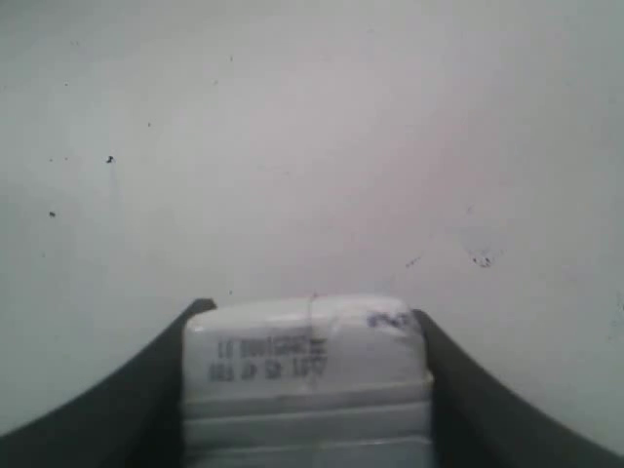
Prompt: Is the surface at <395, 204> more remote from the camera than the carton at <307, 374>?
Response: yes

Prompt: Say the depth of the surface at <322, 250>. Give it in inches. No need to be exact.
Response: 8

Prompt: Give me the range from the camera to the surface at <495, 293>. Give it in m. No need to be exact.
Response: 0.18

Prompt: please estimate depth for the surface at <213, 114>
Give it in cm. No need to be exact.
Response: 21

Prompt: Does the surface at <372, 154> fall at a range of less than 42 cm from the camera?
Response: yes

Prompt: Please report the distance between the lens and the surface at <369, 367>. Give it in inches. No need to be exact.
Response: 3

